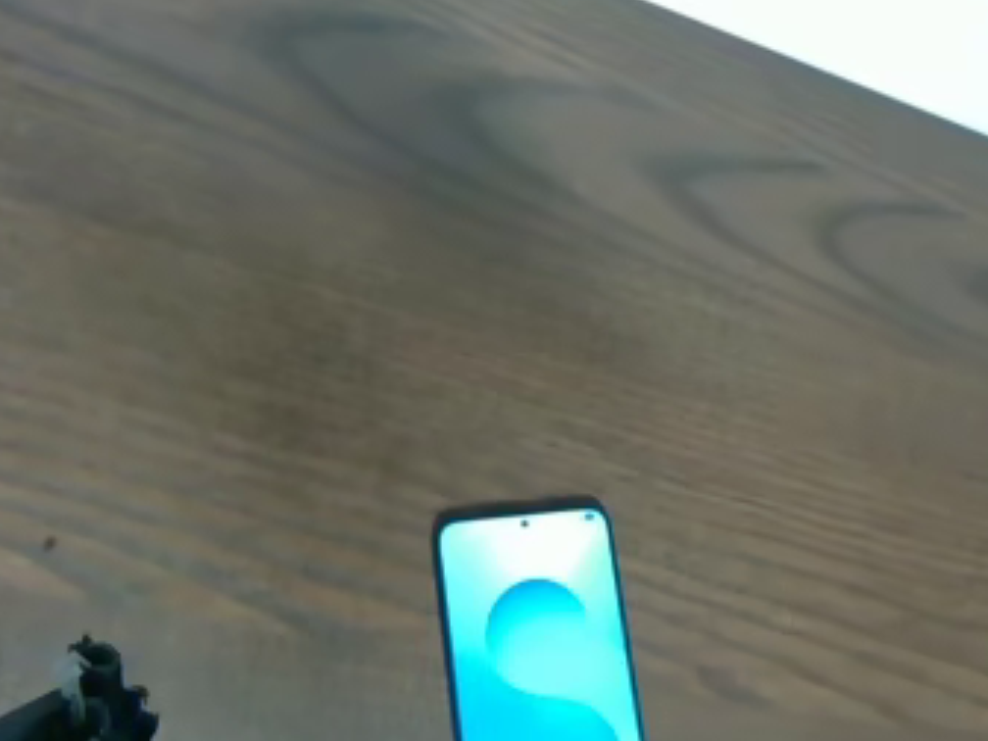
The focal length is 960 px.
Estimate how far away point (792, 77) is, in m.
0.532
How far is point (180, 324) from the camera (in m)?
0.372
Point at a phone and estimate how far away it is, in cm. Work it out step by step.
Position in the image: (542, 677)
Edge pixels: (455, 727), (636, 705)
Apparent span = √((636 − 455)² + (727 − 705)²) = 182 px
Real span ≈ 7.4 cm
Depth = focal length × real span ÷ apparent span = 960 × 7.4 ÷ 182 = 39.0 cm
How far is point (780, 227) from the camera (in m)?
0.498
